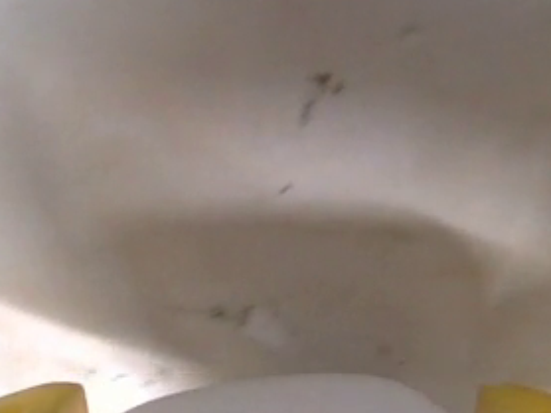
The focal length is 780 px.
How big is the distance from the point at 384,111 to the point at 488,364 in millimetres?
41

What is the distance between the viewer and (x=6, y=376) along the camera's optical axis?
0.112 meters

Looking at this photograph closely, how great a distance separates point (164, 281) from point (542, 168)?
1.75 inches

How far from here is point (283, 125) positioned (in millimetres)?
74

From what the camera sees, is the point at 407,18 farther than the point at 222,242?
No

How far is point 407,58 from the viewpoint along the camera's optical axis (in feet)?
0.219

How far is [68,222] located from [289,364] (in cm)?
3.4

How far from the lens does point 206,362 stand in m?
0.104

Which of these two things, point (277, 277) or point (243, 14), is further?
point (277, 277)

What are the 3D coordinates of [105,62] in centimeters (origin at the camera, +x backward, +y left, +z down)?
(-7.1, 1.6, -1.3)

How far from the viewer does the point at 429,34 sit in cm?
6.5

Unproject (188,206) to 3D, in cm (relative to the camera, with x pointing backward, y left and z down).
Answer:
(-8.3, 0.9, 0.0)

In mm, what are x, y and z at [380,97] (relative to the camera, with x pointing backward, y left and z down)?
(-70, -10, -10)

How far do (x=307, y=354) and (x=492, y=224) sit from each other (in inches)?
1.25

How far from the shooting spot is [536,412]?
8.3cm

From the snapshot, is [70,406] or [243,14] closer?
[243,14]

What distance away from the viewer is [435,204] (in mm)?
79

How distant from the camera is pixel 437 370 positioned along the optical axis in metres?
0.099

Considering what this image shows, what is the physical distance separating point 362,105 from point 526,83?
0.048 feet

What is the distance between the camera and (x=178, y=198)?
0.271 ft
